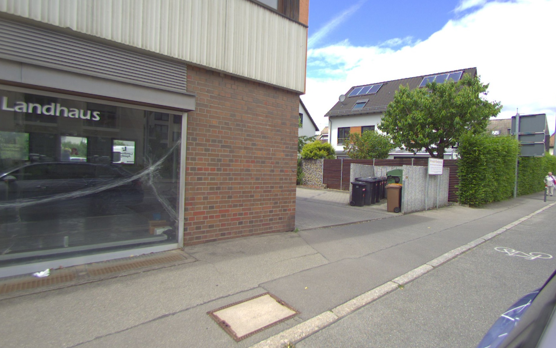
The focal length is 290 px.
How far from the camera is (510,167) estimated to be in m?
14.9

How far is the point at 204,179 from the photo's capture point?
5166 mm

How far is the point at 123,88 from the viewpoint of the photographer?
3.96 metres

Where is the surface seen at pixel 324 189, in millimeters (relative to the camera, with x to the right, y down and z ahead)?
(2788, 906, 17757)

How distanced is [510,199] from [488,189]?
3768 mm

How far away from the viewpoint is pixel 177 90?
14.5 feet

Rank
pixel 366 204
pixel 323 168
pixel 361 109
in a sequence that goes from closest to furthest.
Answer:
pixel 366 204
pixel 323 168
pixel 361 109

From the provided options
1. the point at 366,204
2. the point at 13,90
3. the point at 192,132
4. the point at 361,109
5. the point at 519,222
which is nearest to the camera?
the point at 13,90

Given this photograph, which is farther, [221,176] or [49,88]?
[221,176]

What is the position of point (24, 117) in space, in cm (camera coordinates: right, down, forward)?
(-1018, -219, 1162)

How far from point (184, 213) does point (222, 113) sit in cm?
183

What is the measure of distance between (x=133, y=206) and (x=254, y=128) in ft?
17.9

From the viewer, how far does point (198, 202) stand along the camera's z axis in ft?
16.8

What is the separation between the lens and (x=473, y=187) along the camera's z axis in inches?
478

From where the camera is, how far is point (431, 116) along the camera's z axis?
13.3 meters

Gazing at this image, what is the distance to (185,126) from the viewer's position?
489cm

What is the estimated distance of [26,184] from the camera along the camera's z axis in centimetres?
1178

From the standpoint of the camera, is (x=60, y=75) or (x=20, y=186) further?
(x=20, y=186)

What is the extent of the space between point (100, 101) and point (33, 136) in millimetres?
10733

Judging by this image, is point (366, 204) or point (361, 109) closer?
point (366, 204)

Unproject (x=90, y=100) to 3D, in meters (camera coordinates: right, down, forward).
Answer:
(-2.61, -0.98, 4.03)

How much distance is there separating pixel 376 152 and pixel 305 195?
953 cm

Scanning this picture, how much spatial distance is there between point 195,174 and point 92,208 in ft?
15.9
